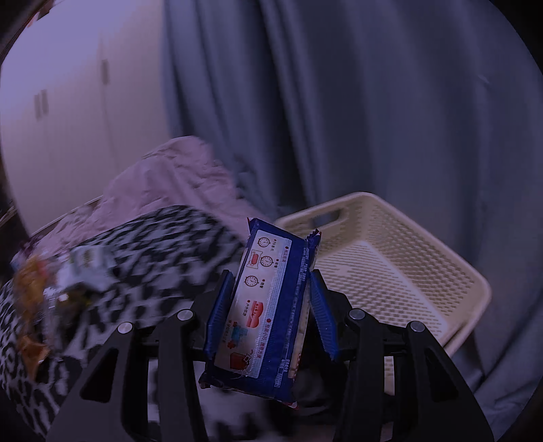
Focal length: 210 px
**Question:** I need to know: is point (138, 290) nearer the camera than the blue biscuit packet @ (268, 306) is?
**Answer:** No

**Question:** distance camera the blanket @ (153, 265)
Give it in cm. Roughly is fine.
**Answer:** Roughly 24 centimetres.

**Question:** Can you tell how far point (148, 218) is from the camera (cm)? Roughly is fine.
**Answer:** 33 centimetres.

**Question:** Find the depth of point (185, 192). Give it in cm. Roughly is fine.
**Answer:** I'd estimate 73 centimetres.

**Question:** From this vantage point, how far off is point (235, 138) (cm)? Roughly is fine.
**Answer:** It's about 57 centimetres away.

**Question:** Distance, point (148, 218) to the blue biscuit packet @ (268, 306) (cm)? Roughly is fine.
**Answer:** Around 33 centimetres.

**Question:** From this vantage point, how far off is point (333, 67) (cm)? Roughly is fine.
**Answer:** The depth is 25 centimetres.

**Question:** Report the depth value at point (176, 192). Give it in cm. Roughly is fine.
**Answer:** Around 72 centimetres.

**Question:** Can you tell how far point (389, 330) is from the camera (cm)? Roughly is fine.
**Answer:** About 7 centimetres.

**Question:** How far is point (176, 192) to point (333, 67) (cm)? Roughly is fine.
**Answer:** Roughly 66 centimetres.

